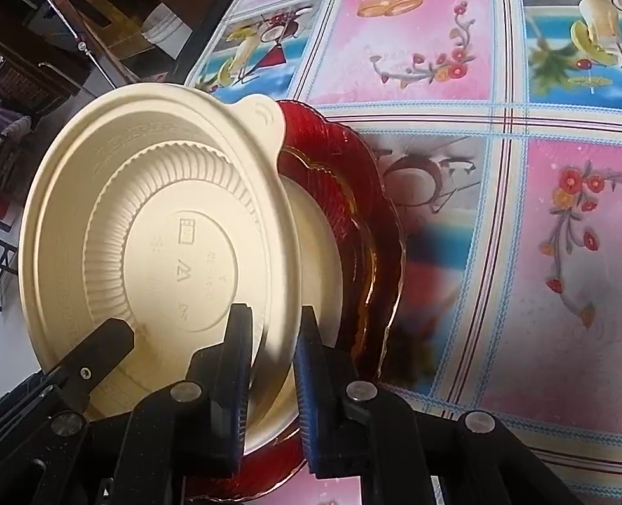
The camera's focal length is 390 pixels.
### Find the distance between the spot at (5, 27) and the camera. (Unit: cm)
Approximately 224.7cm.

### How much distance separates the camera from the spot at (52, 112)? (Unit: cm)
Approximately 308.7cm.

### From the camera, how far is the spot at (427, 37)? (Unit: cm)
Approximately 21.9cm.

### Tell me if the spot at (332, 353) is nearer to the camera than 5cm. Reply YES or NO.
NO.

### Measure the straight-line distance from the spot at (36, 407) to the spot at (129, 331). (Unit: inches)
Approximately 3.0in.

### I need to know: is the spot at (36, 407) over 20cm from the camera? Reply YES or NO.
NO.

